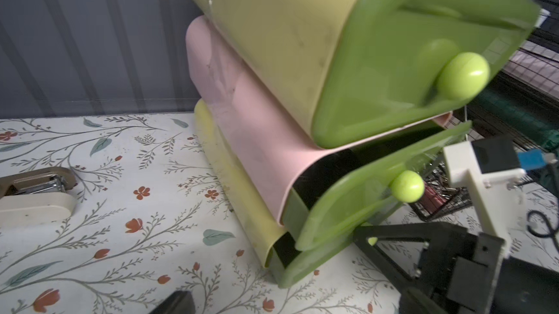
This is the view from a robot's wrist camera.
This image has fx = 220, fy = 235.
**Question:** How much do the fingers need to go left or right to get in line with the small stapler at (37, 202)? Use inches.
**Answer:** 8.9 in to the left.

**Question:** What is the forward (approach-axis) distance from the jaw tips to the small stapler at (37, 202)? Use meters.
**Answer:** 0.099 m.

